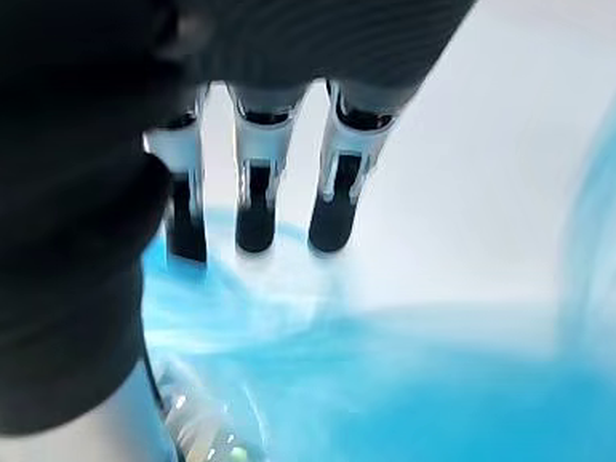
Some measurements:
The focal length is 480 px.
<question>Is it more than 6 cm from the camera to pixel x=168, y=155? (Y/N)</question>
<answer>Y</answer>
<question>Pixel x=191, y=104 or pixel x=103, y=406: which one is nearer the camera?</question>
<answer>pixel x=191, y=104</answer>
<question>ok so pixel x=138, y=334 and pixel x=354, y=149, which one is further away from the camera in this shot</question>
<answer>pixel x=354, y=149</answer>
